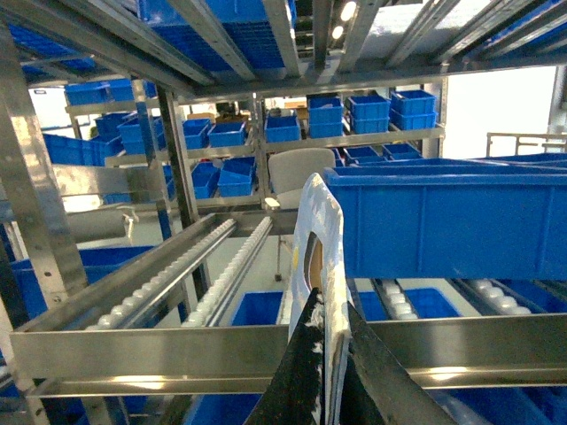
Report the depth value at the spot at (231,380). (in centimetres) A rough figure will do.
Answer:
50 centimetres
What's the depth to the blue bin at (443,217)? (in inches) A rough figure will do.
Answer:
23 inches
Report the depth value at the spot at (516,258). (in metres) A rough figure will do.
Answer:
0.59 metres
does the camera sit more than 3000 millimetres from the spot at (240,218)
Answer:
no
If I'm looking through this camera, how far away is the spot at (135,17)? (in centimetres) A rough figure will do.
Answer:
69 centimetres
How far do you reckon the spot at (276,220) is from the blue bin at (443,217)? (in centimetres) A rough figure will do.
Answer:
83 centimetres
